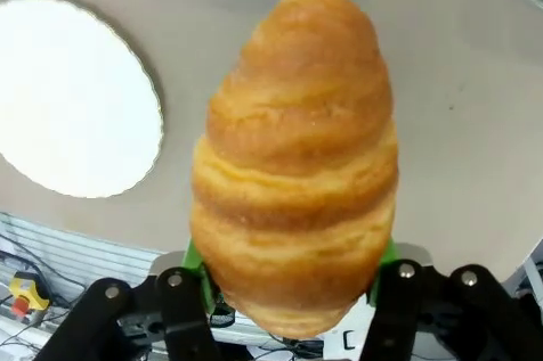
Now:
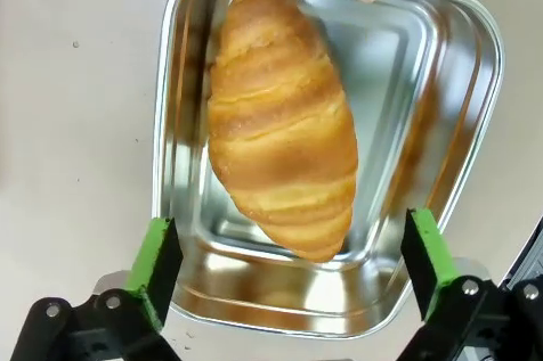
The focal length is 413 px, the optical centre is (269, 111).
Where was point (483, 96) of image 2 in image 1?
out of view
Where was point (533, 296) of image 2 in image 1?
on the gripper
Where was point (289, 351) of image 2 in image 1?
[531, 100]
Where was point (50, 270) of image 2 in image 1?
hidden
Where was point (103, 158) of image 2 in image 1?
out of view
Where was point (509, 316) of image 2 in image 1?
on the gripper
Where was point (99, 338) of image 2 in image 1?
on the gripper
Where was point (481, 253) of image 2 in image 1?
out of view
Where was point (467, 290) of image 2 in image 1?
on the gripper
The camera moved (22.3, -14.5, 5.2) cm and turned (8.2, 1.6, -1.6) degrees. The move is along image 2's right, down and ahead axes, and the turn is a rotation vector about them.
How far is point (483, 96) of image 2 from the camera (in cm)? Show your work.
Same point in image 1: out of view, so can't triangulate
Depth ≈ 14.7 cm
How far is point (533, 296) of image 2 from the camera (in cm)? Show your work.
Same point in image 1: it moves with the camera, so can't triangulate
Depth ≈ 8.4 cm
